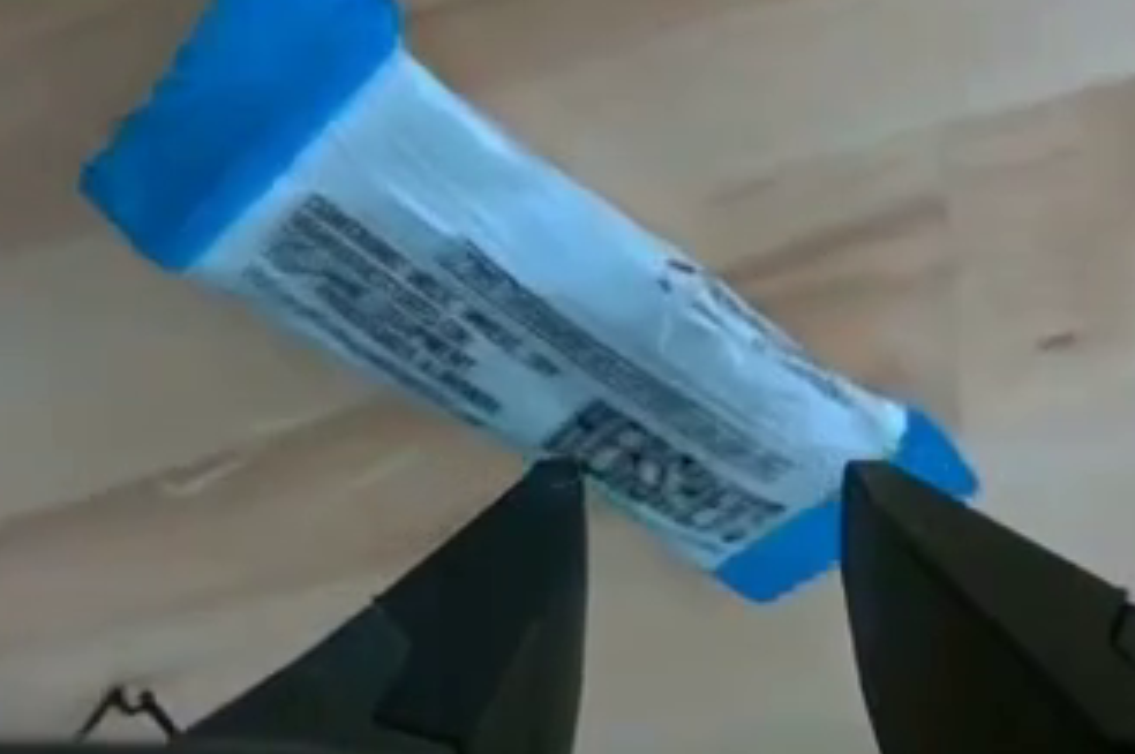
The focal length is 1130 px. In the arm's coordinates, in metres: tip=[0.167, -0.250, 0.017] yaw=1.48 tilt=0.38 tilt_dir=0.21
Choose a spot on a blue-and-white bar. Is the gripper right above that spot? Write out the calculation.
Blue-and-white bar: pixel (503, 354)
Going straight down, the gripper lands at: (702, 435)
Error right in the image: about -0.019 m
Error up in the image: about 0.013 m
Image right, in the arm's axes = (cos(yaw), sin(yaw)) = (cos(1.48), sin(1.48)) = (0.091, 0.996)
Image up, in the arm's axes = (-sin(yaw), cos(yaw)) = (-0.996, 0.091)
Move = error right * image right + error up * image up = -0.019 * (0.091, 0.996) + 0.013 * (-0.996, 0.091) = (-0.015, -0.018) m
Target = tip + move = (0.167, -0.250) + (-0.015, -0.018) = (0.152, -0.268) m
Distance to move = sqrt((-0.015)^2 + (-0.018)^2) = 0.023 m
Lined up (within 0.02 m)? 0.023 >= 0.02, so no
